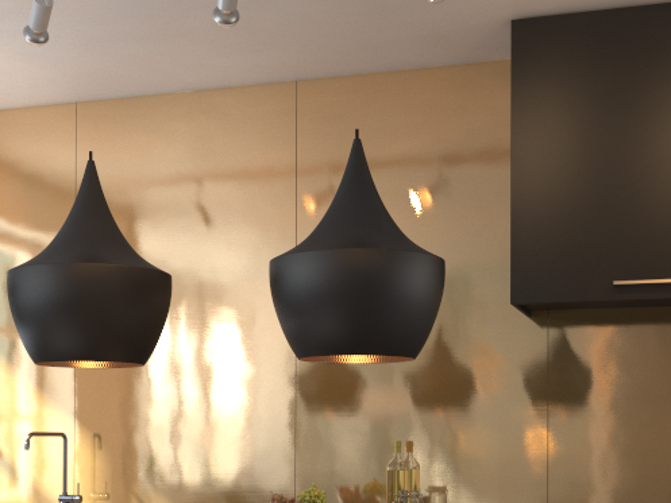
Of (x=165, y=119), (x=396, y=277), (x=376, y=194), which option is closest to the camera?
(x=396, y=277)

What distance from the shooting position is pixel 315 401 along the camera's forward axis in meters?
5.09

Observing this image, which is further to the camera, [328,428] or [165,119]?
[165,119]

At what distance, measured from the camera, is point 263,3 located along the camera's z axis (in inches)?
175

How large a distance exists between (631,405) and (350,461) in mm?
1172

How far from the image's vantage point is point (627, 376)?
4735mm

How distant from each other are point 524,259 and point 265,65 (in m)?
1.44

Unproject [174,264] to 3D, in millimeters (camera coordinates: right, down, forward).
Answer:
(-719, 61, 5374)

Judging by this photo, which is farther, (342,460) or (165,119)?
(165,119)

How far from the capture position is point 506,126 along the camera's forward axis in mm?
5036

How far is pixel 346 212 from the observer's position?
2.77 metres

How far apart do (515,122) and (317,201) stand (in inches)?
40.8

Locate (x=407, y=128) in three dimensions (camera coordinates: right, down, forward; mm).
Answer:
(298, -505, 5158)

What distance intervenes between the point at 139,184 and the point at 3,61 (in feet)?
2.63

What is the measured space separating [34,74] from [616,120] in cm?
245

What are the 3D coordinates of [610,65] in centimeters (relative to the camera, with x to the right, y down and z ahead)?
(99, -66, 447)

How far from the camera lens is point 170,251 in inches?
212

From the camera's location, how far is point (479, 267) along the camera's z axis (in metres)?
4.97

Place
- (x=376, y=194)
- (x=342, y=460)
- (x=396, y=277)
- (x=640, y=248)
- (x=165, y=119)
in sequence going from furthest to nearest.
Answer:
(x=165, y=119), (x=342, y=460), (x=640, y=248), (x=376, y=194), (x=396, y=277)

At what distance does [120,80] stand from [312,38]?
984mm

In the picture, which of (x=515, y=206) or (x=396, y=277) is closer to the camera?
(x=396, y=277)

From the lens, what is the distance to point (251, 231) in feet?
17.3

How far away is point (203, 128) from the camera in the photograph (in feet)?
17.8
